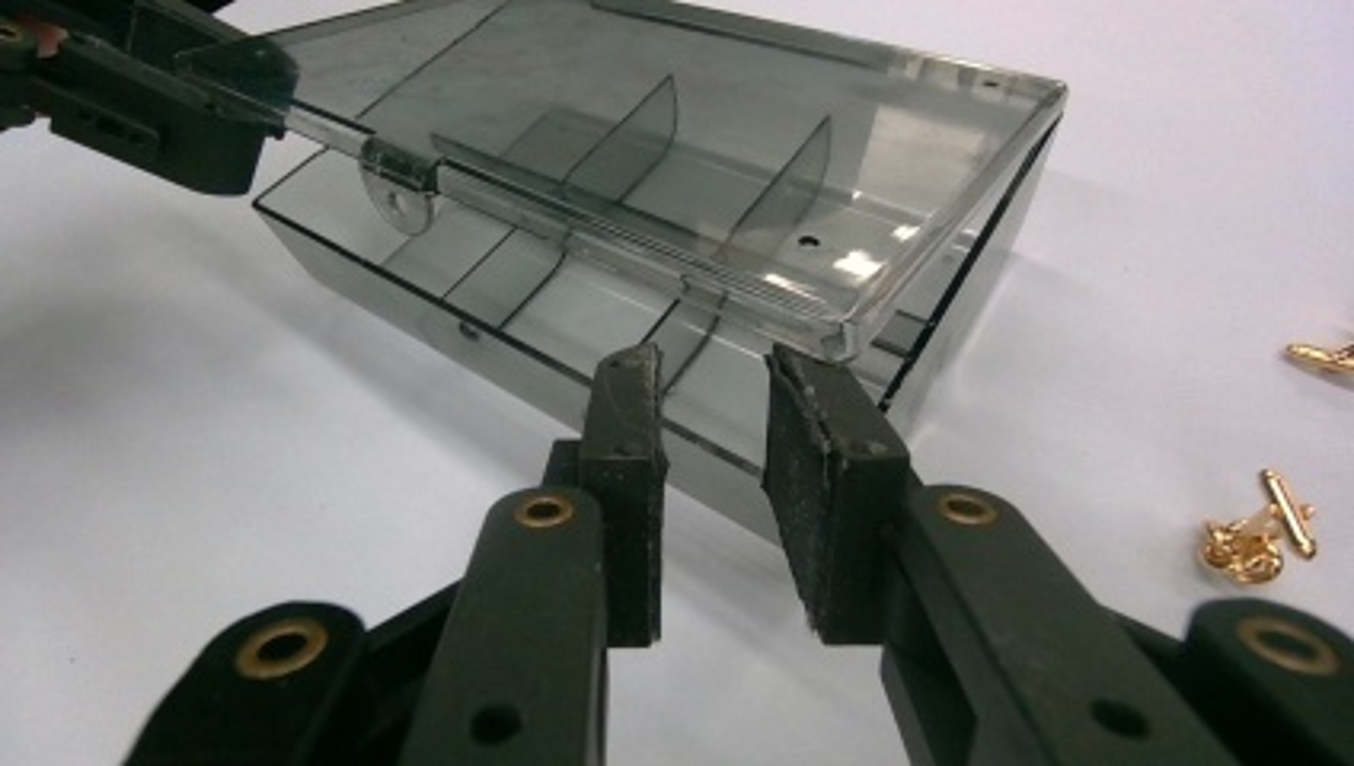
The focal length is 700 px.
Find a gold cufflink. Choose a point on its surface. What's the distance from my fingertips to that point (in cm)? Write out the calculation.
Where the fingertips would meet: pixel (730, 422), depth: about 11.2 cm
Gold cufflink: pixel (1237, 550), depth: about 14.0 cm
Forward = object depth - fingertip depth = 14.0 - 11.2 = 2.8 cm
Right of the fingertips: about 10.5 cm
Down from the fingertips: about 2.8 cm
Straight-line distance = sqrt(forward^2 + right^2 + down^2) = sqrt(2.8^2 + 10.5^2 + 2.8^2) = 11.2 cm
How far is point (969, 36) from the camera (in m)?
0.268
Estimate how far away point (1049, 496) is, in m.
0.159
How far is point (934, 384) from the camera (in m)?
0.180
